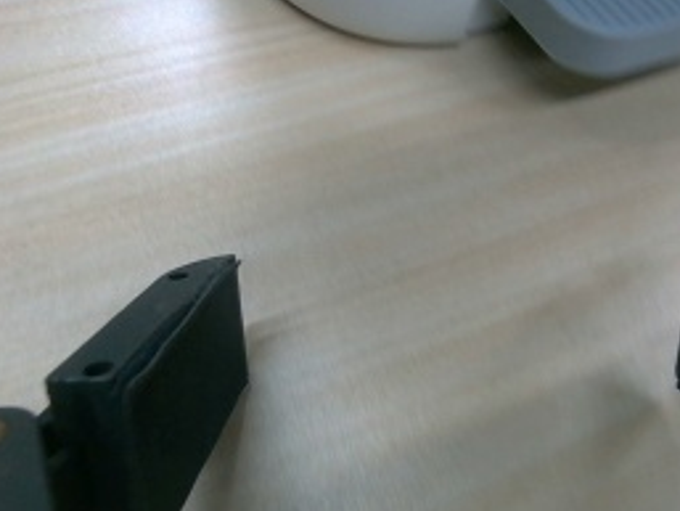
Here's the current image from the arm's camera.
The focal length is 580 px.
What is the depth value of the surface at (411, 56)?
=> 148 mm.
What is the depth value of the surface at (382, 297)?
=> 114 mm.
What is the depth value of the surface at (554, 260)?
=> 118 mm.
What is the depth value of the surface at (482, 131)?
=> 136 mm.
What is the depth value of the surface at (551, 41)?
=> 116 mm.
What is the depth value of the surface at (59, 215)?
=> 124 mm.
